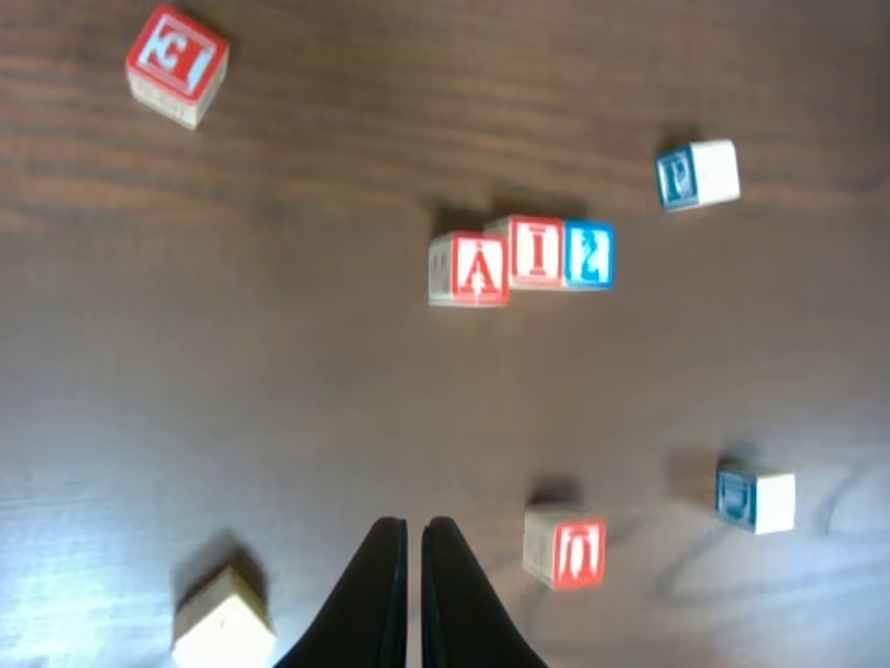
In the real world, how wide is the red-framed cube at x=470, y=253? 3.7 cm
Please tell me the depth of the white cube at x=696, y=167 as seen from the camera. 32.7 cm
